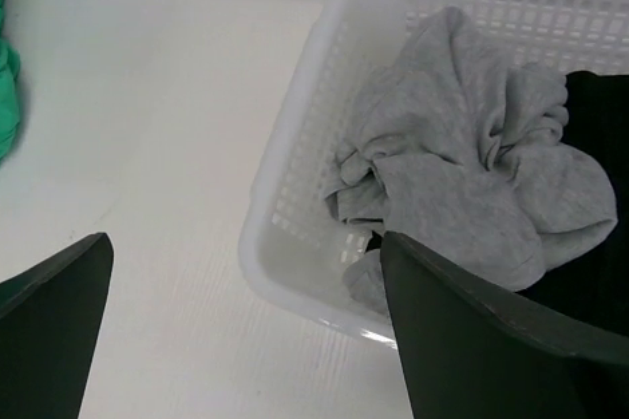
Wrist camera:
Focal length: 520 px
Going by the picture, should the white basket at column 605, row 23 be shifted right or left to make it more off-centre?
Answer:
Right
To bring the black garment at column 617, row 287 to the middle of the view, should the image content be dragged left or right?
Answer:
Left
